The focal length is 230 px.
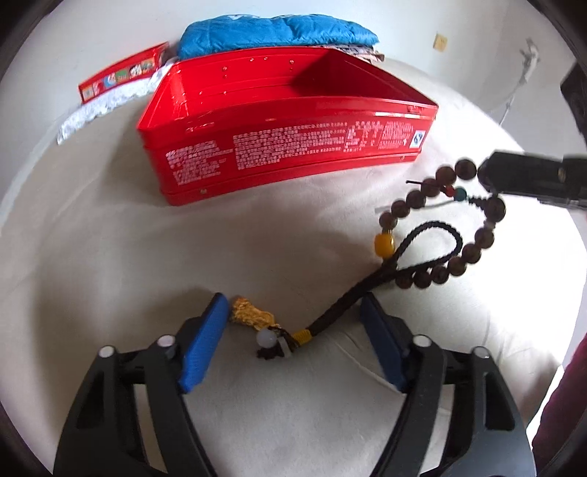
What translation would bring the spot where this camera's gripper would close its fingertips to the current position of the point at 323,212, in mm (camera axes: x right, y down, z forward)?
(20, -55, 26)

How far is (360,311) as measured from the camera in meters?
0.117

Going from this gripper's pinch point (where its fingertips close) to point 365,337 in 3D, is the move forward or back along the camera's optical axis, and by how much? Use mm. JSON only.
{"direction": "back", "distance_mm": 18}

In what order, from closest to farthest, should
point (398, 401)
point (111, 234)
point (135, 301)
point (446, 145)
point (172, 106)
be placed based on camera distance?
1. point (398, 401)
2. point (135, 301)
3. point (111, 234)
4. point (172, 106)
5. point (446, 145)

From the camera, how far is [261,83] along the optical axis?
11.13 inches

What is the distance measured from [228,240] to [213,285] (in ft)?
0.103

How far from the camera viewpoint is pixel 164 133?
103mm

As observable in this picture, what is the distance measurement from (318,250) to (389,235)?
4.4 cm

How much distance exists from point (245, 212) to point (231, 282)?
0.170 feet

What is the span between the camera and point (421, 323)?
0.383 feet

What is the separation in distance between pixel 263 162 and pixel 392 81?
0.192m

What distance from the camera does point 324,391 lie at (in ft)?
0.314

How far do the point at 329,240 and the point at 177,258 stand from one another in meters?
0.099

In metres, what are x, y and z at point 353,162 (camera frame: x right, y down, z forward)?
(0.050, -0.067, 0.179)

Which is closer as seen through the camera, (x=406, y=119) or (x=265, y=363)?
(x=265, y=363)

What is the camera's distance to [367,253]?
14.1 centimetres

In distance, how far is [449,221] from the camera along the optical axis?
16.3 centimetres

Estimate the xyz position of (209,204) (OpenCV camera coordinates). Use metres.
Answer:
(-0.062, -0.027, 0.155)

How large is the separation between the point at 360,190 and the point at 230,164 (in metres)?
0.102

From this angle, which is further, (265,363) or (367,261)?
(367,261)

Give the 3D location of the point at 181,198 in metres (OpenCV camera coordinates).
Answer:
(-0.083, -0.031, 0.148)

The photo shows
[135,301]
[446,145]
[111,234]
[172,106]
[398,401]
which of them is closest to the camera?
[398,401]

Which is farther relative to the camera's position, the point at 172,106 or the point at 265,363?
the point at 172,106

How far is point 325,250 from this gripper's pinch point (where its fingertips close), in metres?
0.036

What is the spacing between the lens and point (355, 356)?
10.6cm

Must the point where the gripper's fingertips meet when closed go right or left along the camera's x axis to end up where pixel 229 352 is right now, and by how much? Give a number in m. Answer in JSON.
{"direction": "left", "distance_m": 0.034}

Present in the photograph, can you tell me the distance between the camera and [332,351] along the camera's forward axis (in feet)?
0.354
